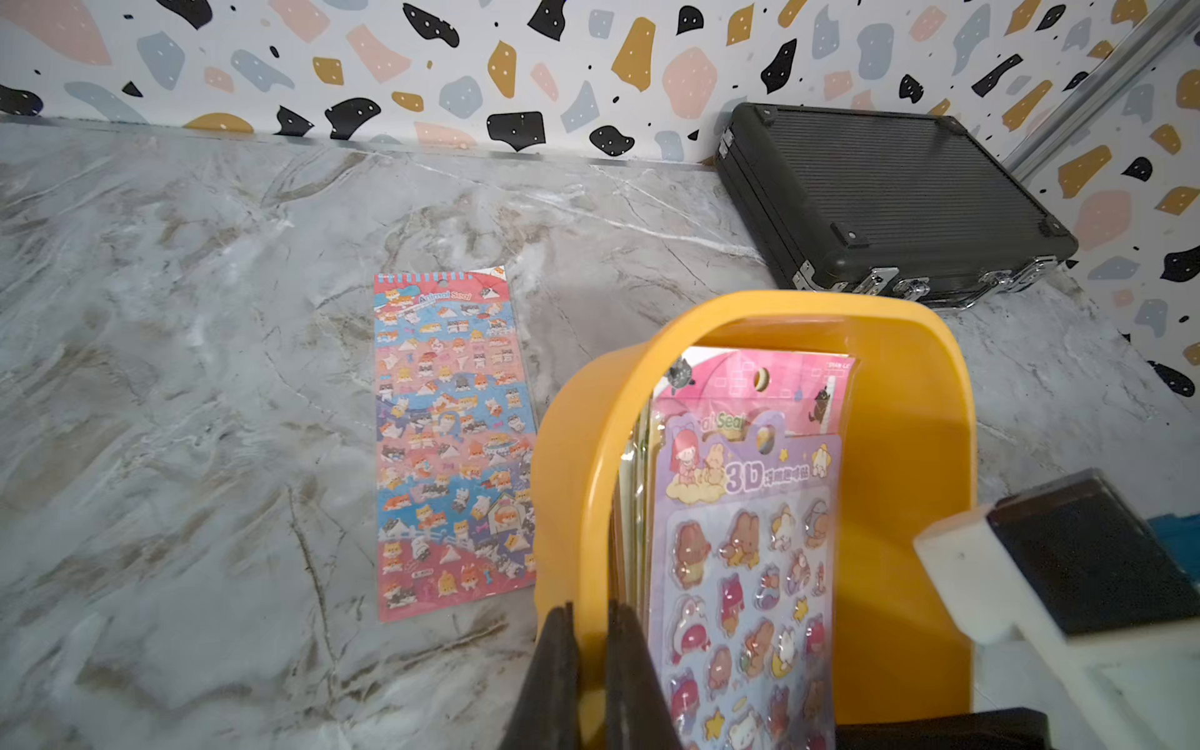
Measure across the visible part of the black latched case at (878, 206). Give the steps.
Physical size ≈ 30.6 cm
Endpoints: (732, 197), (1057, 219)
Size in pixels = √((1057 − 732)² + (219 − 197)²) = 326 px
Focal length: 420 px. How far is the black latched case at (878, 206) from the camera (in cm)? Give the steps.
Distance = focal length × physical size / size in pixels = 420 × 30.6 / 326 = 39.4 cm
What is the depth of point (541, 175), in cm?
38.8
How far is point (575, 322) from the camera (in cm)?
31.7
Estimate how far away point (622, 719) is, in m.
0.064
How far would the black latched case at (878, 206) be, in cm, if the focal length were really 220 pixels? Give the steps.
Distance = focal length × physical size / size in pixels = 220 × 30.6 / 326 = 20.7 cm
